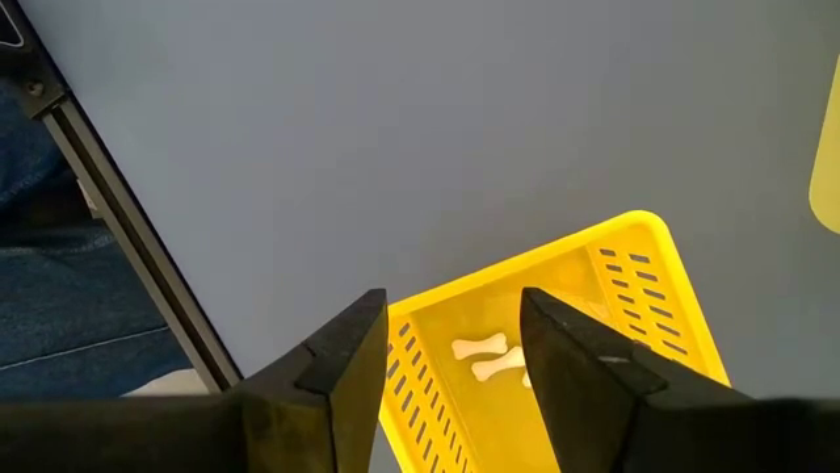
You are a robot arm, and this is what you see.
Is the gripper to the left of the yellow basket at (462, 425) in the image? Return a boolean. True
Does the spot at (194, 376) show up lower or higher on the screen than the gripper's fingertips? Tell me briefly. In the picture, the spot at (194, 376) appears lower than the gripper's fingertips.
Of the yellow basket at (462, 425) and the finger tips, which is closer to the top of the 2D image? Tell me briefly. The finger tips are nearer the top of the 2D image than the yellow basket at (462, 425).
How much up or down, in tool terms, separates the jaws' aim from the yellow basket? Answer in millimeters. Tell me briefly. Looks like 106 mm down.
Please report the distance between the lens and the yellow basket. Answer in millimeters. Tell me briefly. About 211 mm from the camera.
